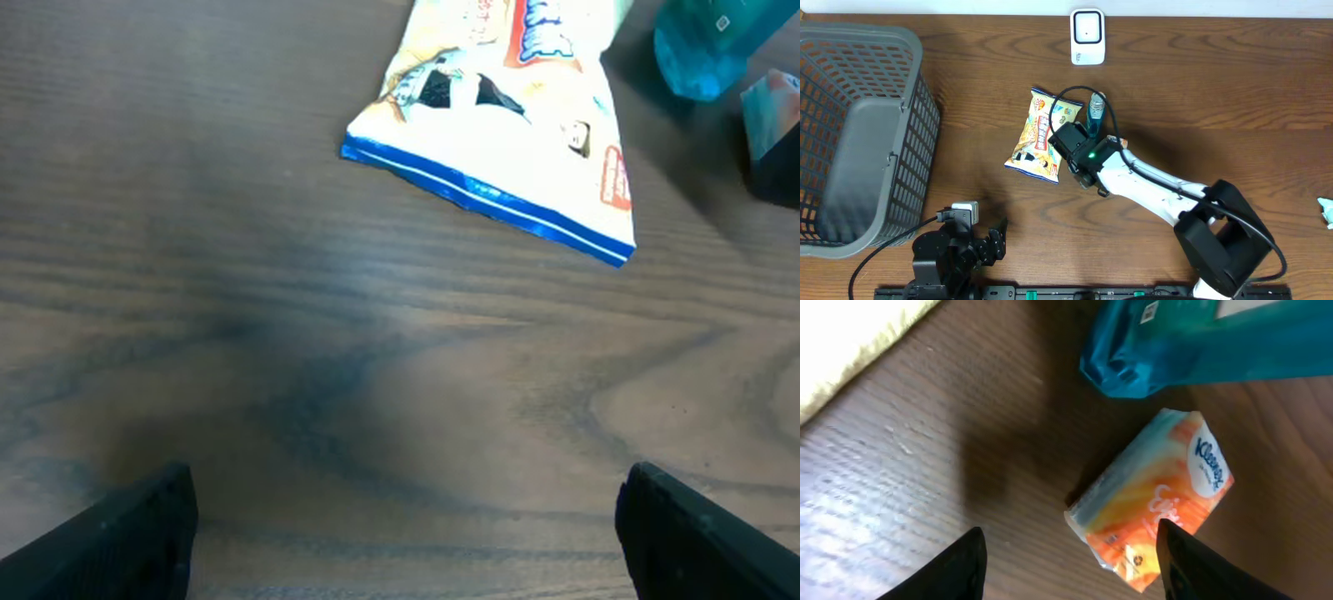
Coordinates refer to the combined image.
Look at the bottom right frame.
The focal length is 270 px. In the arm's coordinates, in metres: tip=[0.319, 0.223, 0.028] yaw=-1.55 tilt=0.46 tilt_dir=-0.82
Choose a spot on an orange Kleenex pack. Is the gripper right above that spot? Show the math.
Orange Kleenex pack: pixel (1157, 508)
Spot straight below the gripper: (1035, 511)
Offset right in the image ≈ 0.047 m
Offset up in the image ≈ 0.005 m
Image right, in the arm's axes = (cos(yaw), sin(yaw)) = (cos(-1.55), sin(-1.55)) = (0.021, -1.000)
Image up, in the arm's axes = (-sin(yaw), cos(yaw)) = (1.000, 0.021)
Move = offset right × image right + offset up × image up = 0.047 × (0.021, -1.000) + 0.005 × (1.000, 0.021) = (0.006, -0.047) m
Goal = tip + move = (0.319, 0.223) + (0.006, -0.047) = (0.325, 0.176) m
Length of the move = √(0.006² + (-0.047)²) = 0.047 m
Lined up (within 0.02 m)? 0.047 ≥ 0.02, so no
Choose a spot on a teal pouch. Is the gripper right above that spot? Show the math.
Teal pouch: pixel (1200, 342)
Spot straight below the gripper: (1035, 511)
Offset right in the image ≈ 0.024 m
Offset up in the image ≈ 0.065 m
Image right, in the arm's axes = (cos(yaw), sin(yaw)) = (cos(-1.55), sin(-1.55)) = (0.021, -1.000)
Image up, in the arm's axes = (-sin(yaw), cos(yaw)) = (1.000, 0.021)
Move = offset right × image right + offset up × image up = 0.024 × (0.021, -1.000) + 0.065 × (1.000, 0.021) = (0.066, -0.023) m
Goal = tip + move = (0.319, 0.223) + (0.066, -0.023) = (0.385, 0.200) m
Length of the move = √(0.066² + (-0.023)²) = 0.070 m
Lined up (within 0.02 m)? 0.070 ≥ 0.02, so no
